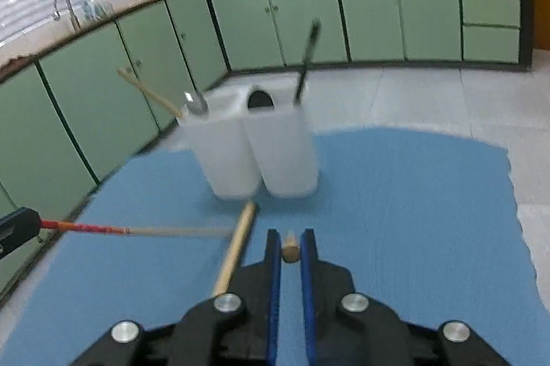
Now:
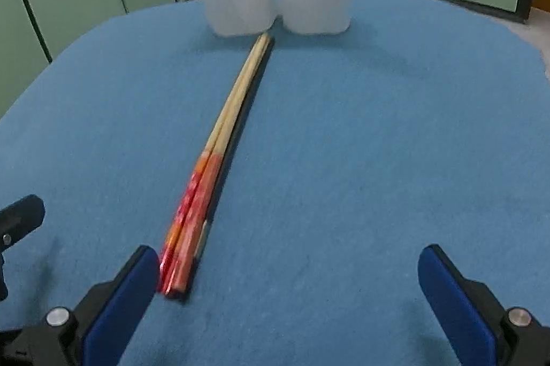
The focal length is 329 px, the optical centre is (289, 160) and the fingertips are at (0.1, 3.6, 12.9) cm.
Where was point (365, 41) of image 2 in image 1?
[329, 201]
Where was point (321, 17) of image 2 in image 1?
[292, 184]
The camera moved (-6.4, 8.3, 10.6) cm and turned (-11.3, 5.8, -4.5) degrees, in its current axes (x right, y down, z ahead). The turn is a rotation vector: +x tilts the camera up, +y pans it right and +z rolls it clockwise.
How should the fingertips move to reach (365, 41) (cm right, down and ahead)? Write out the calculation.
Match in image 1: (329, 201)
Lens distortion: too large to triangulate
Estimated depth ≈ 27.9 cm
Right of the camera ≈ 6.8 cm
Down from the camera ≈ -10.8 cm
Offset = (right, down, depth) − fingertips = (6.8, -10.8, 27.9) − (0.1, 3.6, 12.9) = (6.7, -14.4, 15.0) cm
If I closed now, would that point be between the fingertips? no
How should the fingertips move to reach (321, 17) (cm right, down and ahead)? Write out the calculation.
Match in image 1: (292, 184)
Lens distortion: too large to triangulate
Estimated depth ≈ 28.2 cm
Right of the camera ≈ 2.9 cm
Down from the camera ≈ -13.2 cm
Offset = (right, down, depth) − fingertips = (2.9, -13.2, 28.2) − (0.1, 3.6, 12.9) = (2.8, -16.8, 15.3) cm
If I closed now, would that point be between the fingertips? no
